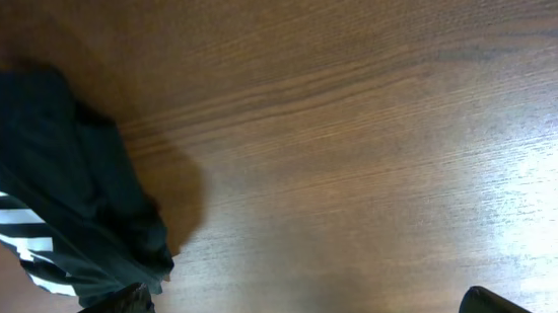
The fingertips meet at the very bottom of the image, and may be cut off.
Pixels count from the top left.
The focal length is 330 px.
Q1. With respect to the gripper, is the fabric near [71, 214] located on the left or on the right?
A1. left

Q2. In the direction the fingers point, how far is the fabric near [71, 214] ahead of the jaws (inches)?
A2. 7.8

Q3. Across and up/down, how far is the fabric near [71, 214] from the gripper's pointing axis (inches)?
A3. 8.9 left, 3.4 down

